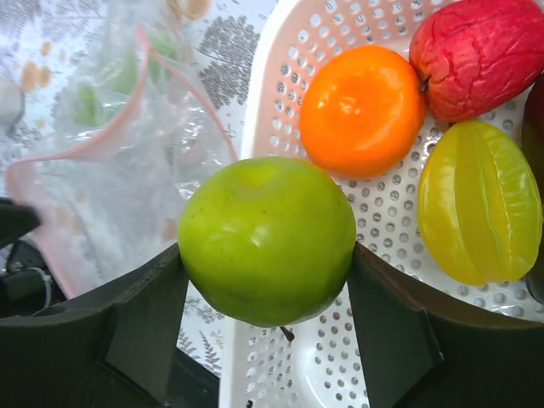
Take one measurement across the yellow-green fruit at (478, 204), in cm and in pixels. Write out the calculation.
True size ≈ 9.5 cm
Edge pixels: (467, 120), (489, 282)
Size in pixels = √((489 − 467)² + (282 − 120)²) = 163 px
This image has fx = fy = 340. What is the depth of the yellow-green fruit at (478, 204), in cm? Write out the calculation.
Distance = focal length × true size ÷ size in pixels = 340 × 9.5 ÷ 163 = 19.8 cm
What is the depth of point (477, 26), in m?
0.167
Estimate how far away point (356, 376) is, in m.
0.262
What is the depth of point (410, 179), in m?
0.242
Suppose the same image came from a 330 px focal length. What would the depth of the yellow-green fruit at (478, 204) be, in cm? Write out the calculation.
Distance = focal length × true size ÷ size in pixels = 330 × 9.5 ÷ 163 = 19.2 cm
